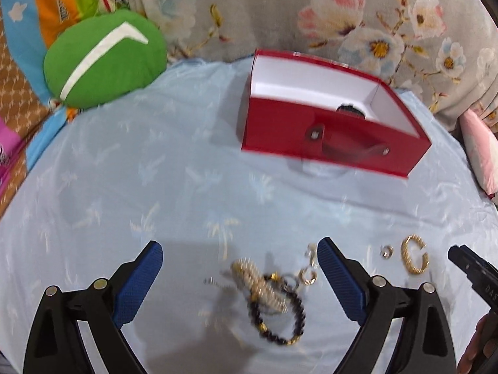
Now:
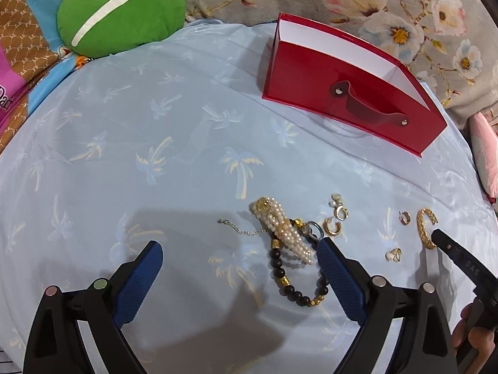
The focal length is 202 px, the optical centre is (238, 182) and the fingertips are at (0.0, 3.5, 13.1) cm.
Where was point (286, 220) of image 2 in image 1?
[260, 278]
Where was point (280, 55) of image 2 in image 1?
[253, 109]
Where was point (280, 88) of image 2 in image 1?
[257, 139]
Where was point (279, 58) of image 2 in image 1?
[252, 112]
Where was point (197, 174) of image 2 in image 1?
[183, 239]
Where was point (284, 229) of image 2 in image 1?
[259, 286]
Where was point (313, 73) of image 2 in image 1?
[286, 122]
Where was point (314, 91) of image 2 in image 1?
[291, 137]
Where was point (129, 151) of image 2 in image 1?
[123, 218]
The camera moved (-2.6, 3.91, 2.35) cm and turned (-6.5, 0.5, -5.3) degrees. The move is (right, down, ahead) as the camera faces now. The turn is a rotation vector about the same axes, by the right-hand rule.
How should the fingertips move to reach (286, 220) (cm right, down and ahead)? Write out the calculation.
In image 1: (260, 278)
Lens distortion: small
Corrected for the turn = (260, 278) rotated by (6.5, -0.5, 5.3) degrees = (250, 253)
Shift in x = 250 − 286 = -36 px
Pixels from centre = 250 − 238 = 12 px
Depth = (focal length × move right − pixels from centre × move ahead) ÷ shift = (202 × (-2.6) − 12 × 2.35) ÷ (-36) = (-525.2 − 28.2) ÷ (-36) = -553.4 ÷ (-36) = 15.4 cm
Right of the camera ≈ 3.8 cm
Down from the camera ≈ 3.0 cm
From the fingertips = (right, down, depth) − fingertips = (3.8, 3.0, 15.4) − (0.0, 3.5, 13.1) = (3.8, -0.5, 2.3) cm
Is that point where the fingertips would close? no
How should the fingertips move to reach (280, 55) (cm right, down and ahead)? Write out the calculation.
In image 1: (253, 109)
Lens distortion: too large to triangulate
Estimated depth ≈ 21.3 cm
Right of the camera ≈ 5.3 cm
Down from the camera ≈ -15.8 cm
From the fingertips = (right, down, depth) − fingertips = (5.3, -15.8, 21.3) − (0.0, 3.5, 13.1) = (5.3, -19.3, 8.2) cm
Is that point where the fingertips would close? no
